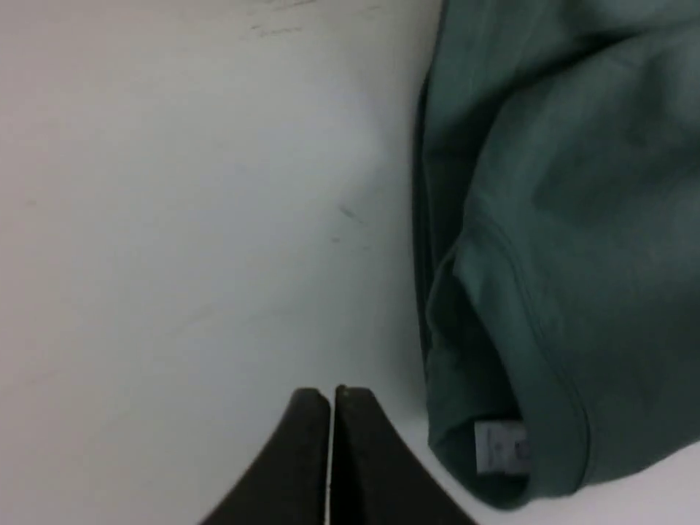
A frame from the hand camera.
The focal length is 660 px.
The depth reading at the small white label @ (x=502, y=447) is 26.3 centimeters.
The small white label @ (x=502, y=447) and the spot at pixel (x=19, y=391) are 19.3 centimeters apart.
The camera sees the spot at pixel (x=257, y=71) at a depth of 27.5 centimeters.
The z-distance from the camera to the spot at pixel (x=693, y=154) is 28.1 centimeters.
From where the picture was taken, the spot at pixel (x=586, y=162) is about 27.5 centimeters away.
